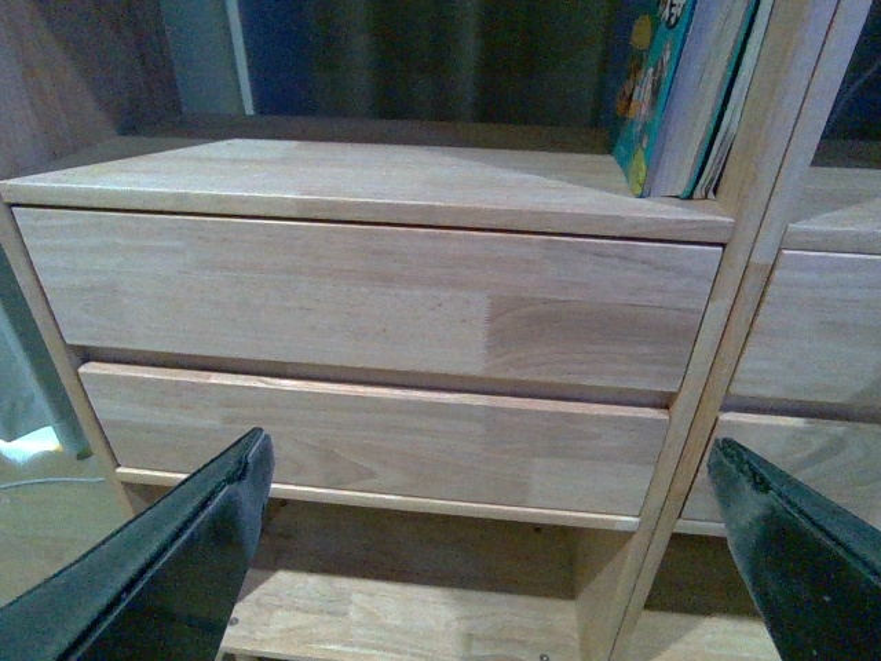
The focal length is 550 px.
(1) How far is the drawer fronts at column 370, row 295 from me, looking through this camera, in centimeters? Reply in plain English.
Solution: The distance from the camera to the drawer fronts at column 370, row 295 is 44 centimeters.
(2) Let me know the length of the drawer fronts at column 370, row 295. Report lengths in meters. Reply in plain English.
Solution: Taking its longest dimension, the drawer fronts at column 370, row 295 measures about 0.55 meters.
